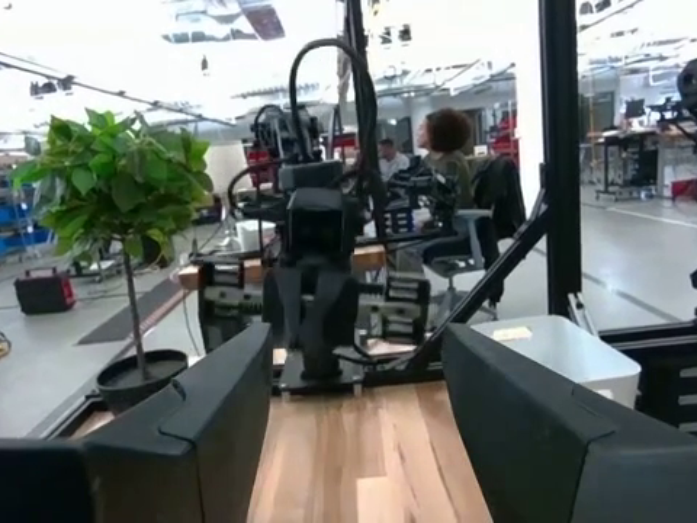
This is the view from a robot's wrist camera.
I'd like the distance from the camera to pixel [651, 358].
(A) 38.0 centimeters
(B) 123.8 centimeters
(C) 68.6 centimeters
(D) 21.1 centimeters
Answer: C
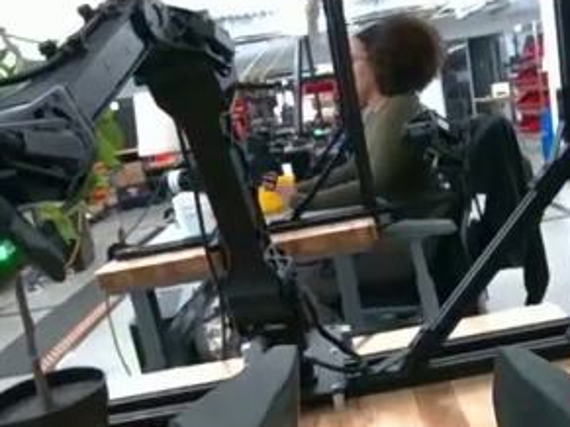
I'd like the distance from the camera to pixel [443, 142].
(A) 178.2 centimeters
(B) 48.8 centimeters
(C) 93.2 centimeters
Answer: A
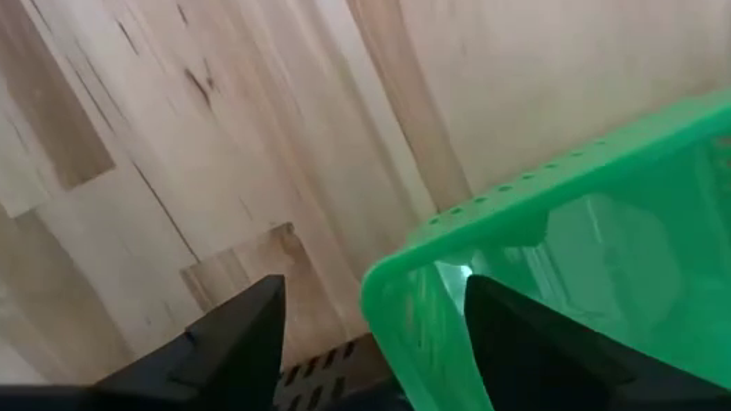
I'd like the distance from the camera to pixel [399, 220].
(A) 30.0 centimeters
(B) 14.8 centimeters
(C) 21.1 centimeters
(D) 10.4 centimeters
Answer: B
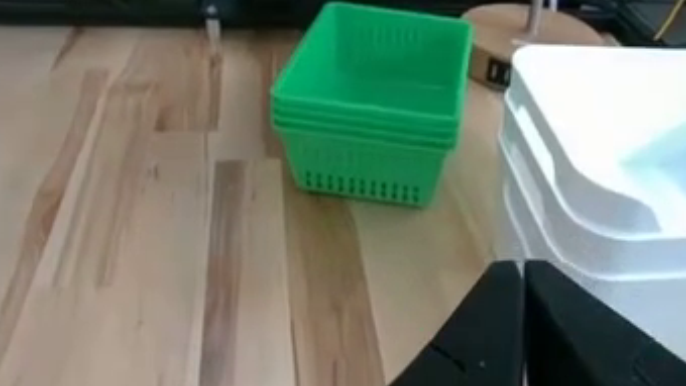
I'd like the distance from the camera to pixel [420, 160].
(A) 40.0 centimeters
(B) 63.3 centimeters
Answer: A
